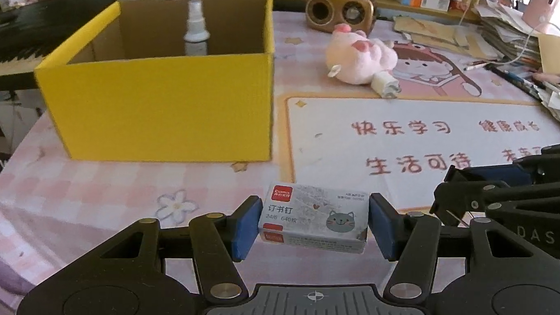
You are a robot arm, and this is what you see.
What size is the pink plush pig located at x=353, y=57 along its longest edge? (Unit: millimeters) -> 94 millimetres
Looking at the picture, what's the actual width of the pink plush pig located at x=353, y=57? (Unit: millimeters) -> 67 millimetres
Tell me how far into the scene the yellow box located at x=123, y=93 sits, measured from the camera. (Unit: millimeters) -> 228 millimetres
How far off is the pink plush pig located at x=353, y=57 from whoever took this picture? (Unit: millimeters) -> 391 millimetres
